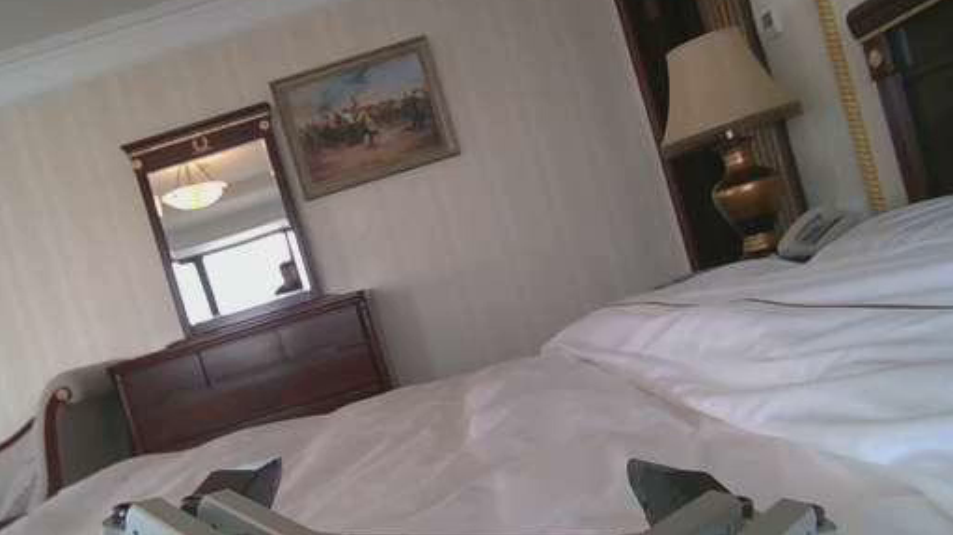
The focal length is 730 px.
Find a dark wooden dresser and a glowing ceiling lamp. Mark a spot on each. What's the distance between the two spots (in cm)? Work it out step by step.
Dark wooden dresser: at (308, 356), depth: about 302.5 cm
Glowing ceiling lamp: at (196, 189), depth: about 341.1 cm
Gap in the image plane: about 95.6 cm
Depth gap = 341.1 - 302.5 = 38.6 cm
Total distance = sqrt(gap in the image plane^2 + depth gap^2) = sqrt(95.6^2 + 38.6^2) = 103.1 cm
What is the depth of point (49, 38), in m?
3.334
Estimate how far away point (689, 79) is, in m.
2.205
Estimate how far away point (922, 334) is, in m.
0.564
